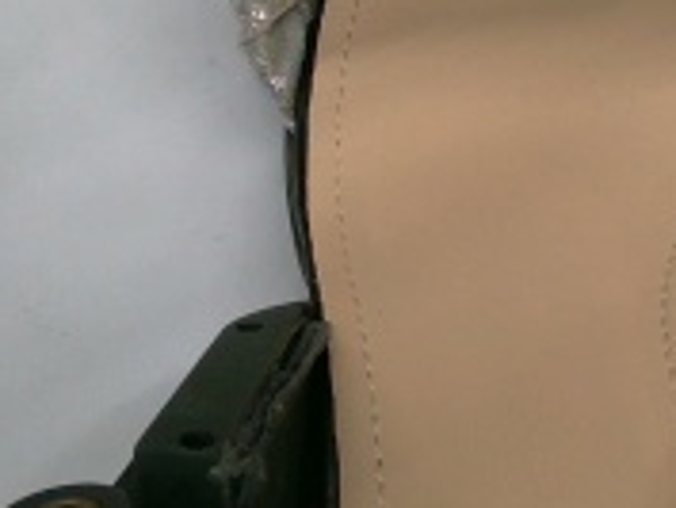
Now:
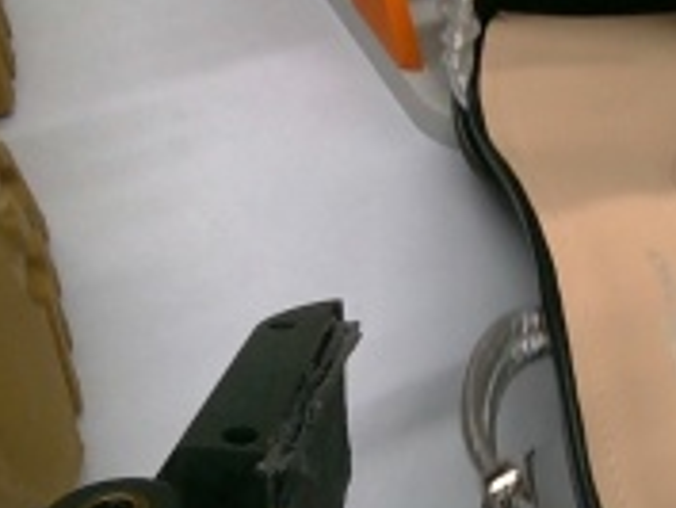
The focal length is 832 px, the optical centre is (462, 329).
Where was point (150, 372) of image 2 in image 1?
out of view
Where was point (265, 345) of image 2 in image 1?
on the gripper
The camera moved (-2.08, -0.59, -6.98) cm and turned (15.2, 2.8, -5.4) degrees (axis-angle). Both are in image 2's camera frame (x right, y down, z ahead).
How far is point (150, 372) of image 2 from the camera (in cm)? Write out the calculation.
In image 1: out of view, so can't triangulate
Depth by eye ~ 20.5 cm
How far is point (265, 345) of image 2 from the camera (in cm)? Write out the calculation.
In image 1: it moves with the camera, so can't triangulate
Depth by eye ~ 9.3 cm
